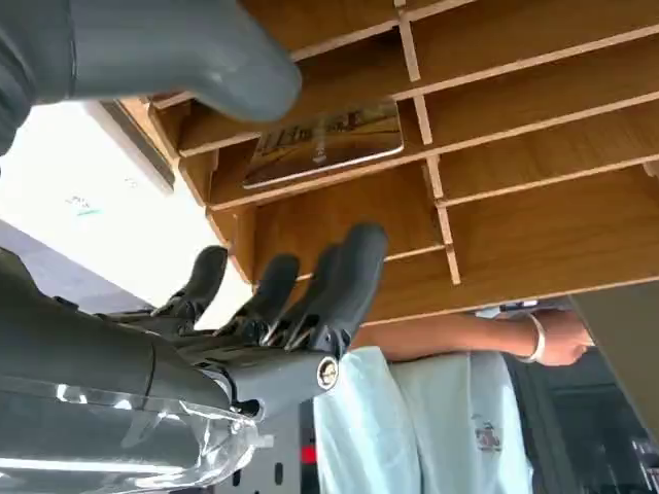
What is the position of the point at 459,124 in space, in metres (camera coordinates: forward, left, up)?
(0.178, -0.050, 0.048)

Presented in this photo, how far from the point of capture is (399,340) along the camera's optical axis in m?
0.55

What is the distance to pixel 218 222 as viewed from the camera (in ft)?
0.69

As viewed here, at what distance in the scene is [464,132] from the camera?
0.575ft

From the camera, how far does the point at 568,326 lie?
577mm

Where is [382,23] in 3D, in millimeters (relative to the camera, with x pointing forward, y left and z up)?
(142, -16, 70)

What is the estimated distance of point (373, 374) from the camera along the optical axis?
1.722ft

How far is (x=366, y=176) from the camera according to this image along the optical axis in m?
0.25

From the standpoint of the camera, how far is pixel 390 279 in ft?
0.79

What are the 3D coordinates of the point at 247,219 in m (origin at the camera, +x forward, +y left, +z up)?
(0.246, 0.046, 0.015)

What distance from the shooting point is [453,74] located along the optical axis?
15.3 cm

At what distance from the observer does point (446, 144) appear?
17.4 cm
